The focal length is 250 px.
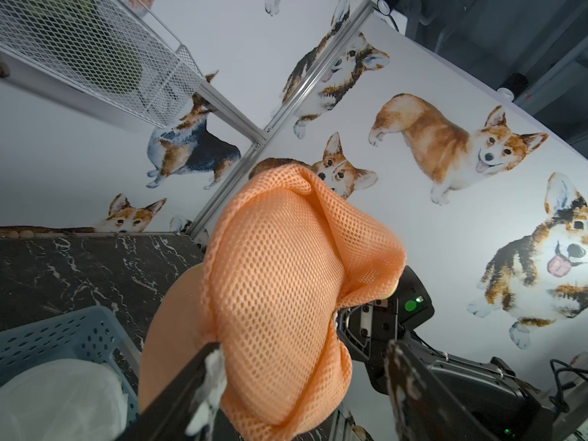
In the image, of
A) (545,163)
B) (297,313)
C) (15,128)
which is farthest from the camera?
(545,163)

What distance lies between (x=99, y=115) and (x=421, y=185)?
0.77 metres

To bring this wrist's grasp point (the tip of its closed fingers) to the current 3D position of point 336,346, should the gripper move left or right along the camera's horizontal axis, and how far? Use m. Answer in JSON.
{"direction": "right", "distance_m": 0.022}

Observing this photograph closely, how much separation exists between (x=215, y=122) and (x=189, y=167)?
14.6 cm

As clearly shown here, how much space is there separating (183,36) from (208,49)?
0.06 m

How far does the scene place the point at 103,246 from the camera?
604 mm

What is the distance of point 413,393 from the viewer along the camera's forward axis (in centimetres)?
7.6

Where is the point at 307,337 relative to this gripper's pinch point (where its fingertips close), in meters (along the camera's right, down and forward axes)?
(0.003, 0.012, 0.042)

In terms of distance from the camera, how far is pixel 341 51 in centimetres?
79.6

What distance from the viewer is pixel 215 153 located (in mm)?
764

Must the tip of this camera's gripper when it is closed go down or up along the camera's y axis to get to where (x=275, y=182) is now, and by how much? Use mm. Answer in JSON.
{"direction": "up", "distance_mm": 69}

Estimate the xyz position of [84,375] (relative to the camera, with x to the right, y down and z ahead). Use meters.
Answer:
(-0.259, 0.180, 0.324)

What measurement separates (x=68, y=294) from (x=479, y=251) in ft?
3.04

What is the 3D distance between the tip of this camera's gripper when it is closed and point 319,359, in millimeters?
58

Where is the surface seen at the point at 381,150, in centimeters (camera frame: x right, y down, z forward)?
(27.0, -20.1, 73.8)

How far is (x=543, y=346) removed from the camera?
58.3 cm

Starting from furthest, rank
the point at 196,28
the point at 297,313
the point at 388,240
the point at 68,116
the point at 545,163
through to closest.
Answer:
the point at 545,163 → the point at 196,28 → the point at 68,116 → the point at 388,240 → the point at 297,313

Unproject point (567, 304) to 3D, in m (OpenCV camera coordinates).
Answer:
(0.671, 0.193, 0.570)

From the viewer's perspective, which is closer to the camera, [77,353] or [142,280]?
[77,353]

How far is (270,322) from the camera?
0.12 m

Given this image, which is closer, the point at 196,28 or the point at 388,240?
the point at 388,240

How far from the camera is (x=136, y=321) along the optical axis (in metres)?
0.52

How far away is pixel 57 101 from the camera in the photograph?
1.355 ft

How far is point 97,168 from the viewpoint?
540 mm

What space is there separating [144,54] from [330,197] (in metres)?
0.35

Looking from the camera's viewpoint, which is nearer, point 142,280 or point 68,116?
point 68,116

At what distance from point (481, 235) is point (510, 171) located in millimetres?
176
